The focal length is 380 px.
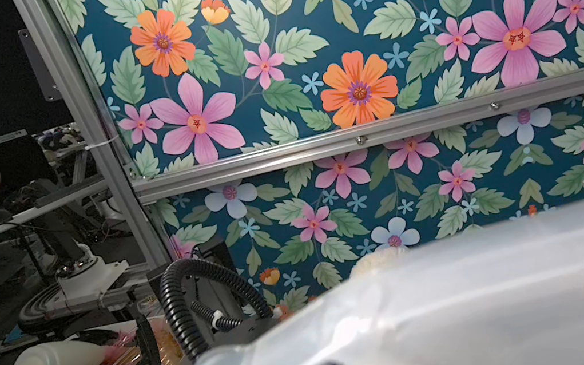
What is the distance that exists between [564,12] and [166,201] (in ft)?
2.238

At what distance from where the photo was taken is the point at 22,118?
775mm

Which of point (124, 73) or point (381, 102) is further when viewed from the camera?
point (124, 73)

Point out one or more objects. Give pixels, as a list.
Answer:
- whitish-clear spray nozzle (493,299)

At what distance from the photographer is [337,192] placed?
648 millimetres

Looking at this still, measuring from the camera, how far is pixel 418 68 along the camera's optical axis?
0.543 m

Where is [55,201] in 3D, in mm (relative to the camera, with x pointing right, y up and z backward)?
(-435, -32, -854)

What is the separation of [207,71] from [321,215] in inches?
10.93

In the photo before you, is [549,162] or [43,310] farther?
[43,310]

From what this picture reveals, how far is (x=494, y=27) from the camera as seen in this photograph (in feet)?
1.646

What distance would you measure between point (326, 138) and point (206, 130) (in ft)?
0.629

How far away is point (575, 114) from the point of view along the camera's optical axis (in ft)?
1.733

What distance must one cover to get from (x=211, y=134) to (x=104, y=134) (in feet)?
0.513

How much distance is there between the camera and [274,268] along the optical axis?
72.4cm

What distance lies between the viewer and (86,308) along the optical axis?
1258 mm

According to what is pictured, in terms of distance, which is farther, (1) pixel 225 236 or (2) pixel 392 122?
(1) pixel 225 236

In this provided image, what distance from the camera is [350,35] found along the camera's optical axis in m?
0.545

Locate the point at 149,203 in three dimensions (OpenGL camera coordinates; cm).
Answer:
(-21.7, -2.9, -68.1)
